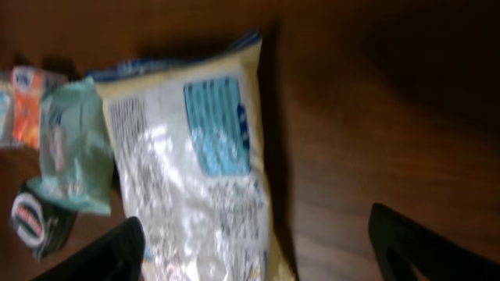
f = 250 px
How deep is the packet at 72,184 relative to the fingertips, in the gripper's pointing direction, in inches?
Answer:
4.4 in
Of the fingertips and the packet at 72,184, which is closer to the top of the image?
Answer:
the packet at 72,184
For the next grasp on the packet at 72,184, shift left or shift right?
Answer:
left
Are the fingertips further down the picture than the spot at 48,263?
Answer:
no
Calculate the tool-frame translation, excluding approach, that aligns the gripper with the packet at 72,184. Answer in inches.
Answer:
left: 6.1 in and down: 2.2 in
